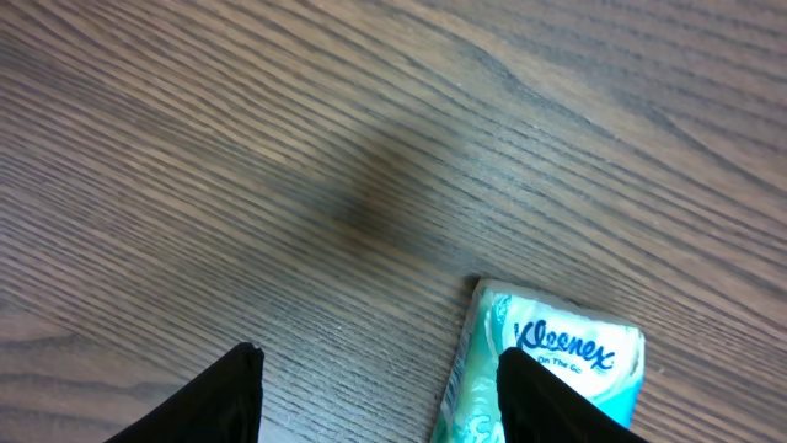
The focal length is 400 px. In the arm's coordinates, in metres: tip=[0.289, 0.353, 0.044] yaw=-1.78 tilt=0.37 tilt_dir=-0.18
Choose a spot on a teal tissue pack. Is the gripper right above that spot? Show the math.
Teal tissue pack: at (583, 342)
Going straight down, the gripper lands at: (392, 307)
Offset right in the image ≈ 0.059 m
Offset up in the image ≈ -0.004 m
Image right, in the arm's axes = (cos(yaw), sin(yaw)) = (cos(-1.78), sin(-1.78)) = (-0.208, -0.978)
Image up, in the arm's axes = (-sin(yaw), cos(yaw)) = (0.978, -0.208)
Move = offset right × image right + offset up × image up = 0.059 × (-0.208, -0.978) + (-0.004) × (0.978, -0.208) = (-0.016, -0.057) m
Goal = tip + move = (0.289, 0.353) + (-0.016, -0.057) = (0.273, 0.296) m
Distance to move = √((-0.016)² + (-0.057)²) = 0.059 m
Lined up (within 0.02 m)? 0.059 ≥ 0.02, so no
